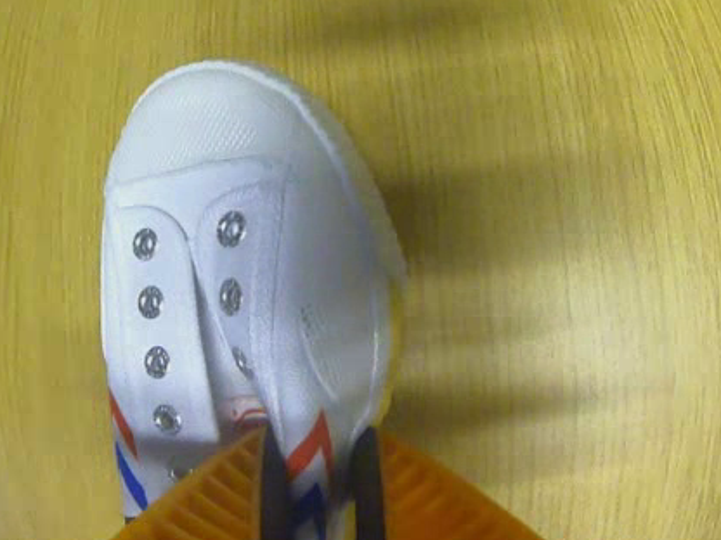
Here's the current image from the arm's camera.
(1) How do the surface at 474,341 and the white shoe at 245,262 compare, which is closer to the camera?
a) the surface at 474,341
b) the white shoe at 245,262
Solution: b
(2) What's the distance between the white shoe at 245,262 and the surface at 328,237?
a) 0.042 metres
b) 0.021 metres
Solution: b
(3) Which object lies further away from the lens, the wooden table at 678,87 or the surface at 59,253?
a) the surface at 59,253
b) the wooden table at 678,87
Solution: a
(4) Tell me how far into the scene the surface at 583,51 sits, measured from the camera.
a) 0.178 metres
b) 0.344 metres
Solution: a
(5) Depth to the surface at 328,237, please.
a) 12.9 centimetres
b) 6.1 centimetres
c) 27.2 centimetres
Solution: a
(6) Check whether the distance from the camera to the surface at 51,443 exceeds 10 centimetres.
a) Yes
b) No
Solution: a
